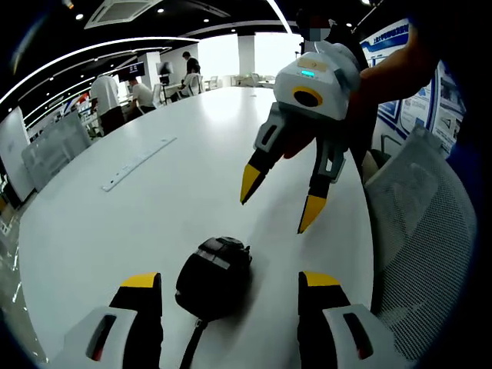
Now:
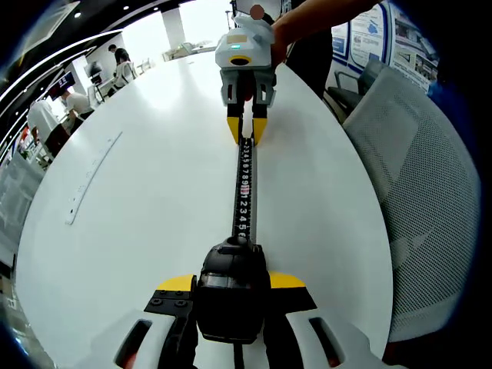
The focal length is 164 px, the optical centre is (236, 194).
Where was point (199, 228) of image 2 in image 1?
[213, 230]
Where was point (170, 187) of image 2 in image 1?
[203, 194]
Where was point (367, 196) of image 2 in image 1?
[365, 250]
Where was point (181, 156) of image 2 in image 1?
[220, 174]
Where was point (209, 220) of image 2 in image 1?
[223, 227]
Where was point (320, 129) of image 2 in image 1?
[343, 184]
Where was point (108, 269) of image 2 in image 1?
[125, 233]
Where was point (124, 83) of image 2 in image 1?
[189, 93]
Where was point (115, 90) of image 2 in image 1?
[179, 97]
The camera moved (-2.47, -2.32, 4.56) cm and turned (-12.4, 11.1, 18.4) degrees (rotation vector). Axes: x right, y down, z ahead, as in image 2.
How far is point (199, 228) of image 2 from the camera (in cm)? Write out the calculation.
Same point in image 1: (213, 230)
Lens distortion: small
Without the rotation = (213, 230) rotated by (12.4, -11.1, -18.4) degrees = (188, 206)
Shift in y = 206 − 228 = -22 px
Pixels from centre = 206 − 194 = 12 px
Depth = (focal length × move down − pixels from centre × move ahead) ÷ shift = (164 × (-2.32) − 12 × 4.56) ÷ (-22) = (-380.48 − 54.72) ÷ (-22) = -435.2 ÷ (-22) = 19.8 cm
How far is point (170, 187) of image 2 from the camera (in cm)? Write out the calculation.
Same point in image 1: (203, 194)
Lens distortion: small
Without the rotation = (203, 194) rotated by (12.4, -11.1, -18.4) degrees = (164, 174)
Shift in y = 174 − 187 = -13 px
Pixels from centre = 174 − 194 = -20 px
Depth = (focal length × move down − pixels from centre × move ahead) ÷ shift = (164 × (-2.32) − (-20) × 4.56) ÷ (-13) = (-380.48 − (-91.2)) ÷ (-13) = -289.28 ÷ (-13) = 22.3 cm
